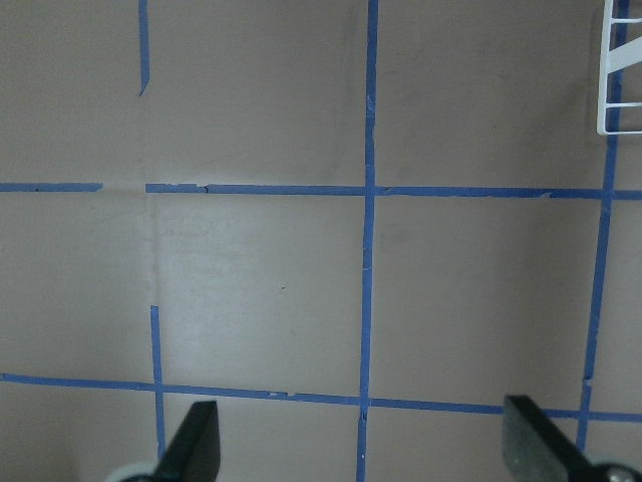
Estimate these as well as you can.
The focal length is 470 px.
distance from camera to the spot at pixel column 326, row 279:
51.4 cm
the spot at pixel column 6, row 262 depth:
55.7 cm
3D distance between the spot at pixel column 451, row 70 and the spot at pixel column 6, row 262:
55.2 cm
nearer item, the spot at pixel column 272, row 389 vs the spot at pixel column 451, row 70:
the spot at pixel column 451, row 70
